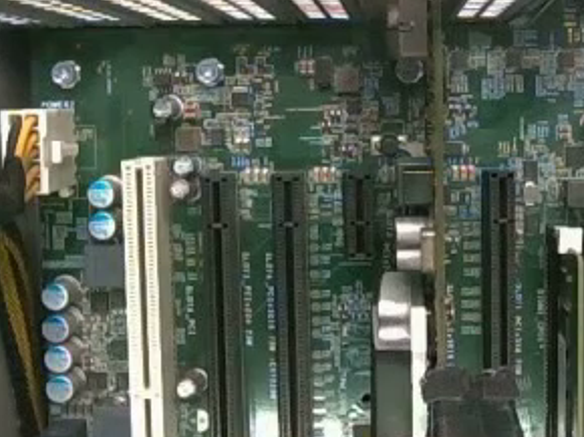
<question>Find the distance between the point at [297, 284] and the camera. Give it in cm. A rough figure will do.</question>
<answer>The point at [297, 284] appears at a camera distance of 24 cm.</answer>
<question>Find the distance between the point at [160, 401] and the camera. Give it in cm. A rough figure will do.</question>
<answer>The point at [160, 401] appears at a camera distance of 24 cm.</answer>
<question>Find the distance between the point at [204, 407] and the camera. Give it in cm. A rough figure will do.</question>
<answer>The point at [204, 407] appears at a camera distance of 25 cm.</answer>
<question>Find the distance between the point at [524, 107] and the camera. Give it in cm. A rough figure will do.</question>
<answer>The point at [524, 107] appears at a camera distance of 22 cm.</answer>
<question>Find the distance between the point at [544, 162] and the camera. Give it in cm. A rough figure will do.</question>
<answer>The point at [544, 162] appears at a camera distance of 23 cm.</answer>
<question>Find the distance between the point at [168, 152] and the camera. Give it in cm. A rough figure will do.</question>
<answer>The point at [168, 152] appears at a camera distance of 24 cm.</answer>
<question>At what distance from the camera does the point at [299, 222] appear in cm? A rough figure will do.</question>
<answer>The distance between the lens and the point at [299, 222] is 23 cm.</answer>
